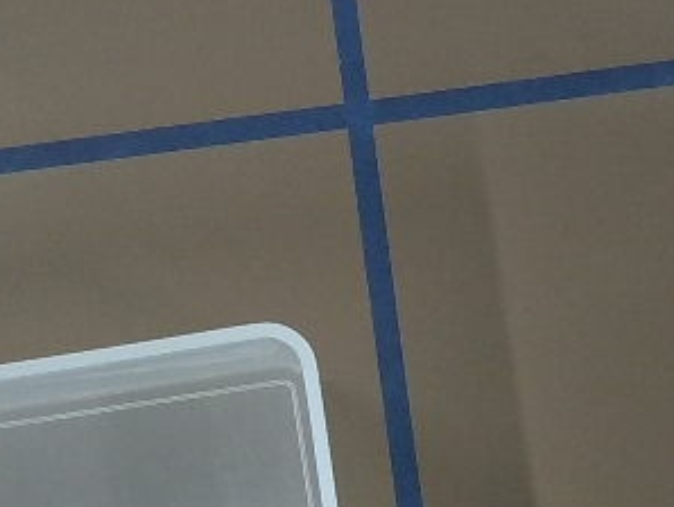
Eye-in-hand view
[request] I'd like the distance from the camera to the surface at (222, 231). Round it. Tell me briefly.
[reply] It's roughly 16 in from the lens.
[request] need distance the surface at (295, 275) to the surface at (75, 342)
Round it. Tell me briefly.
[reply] Somewhere around 3 in.
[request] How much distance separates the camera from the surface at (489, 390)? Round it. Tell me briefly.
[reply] Approximately 16 in.
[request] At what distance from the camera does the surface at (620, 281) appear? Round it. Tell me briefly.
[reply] Looks like 16 in.
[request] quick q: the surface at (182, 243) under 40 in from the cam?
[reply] Yes
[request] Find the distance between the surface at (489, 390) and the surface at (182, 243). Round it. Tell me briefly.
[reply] Close to 5 in.
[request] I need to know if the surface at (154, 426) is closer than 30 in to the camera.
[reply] Yes
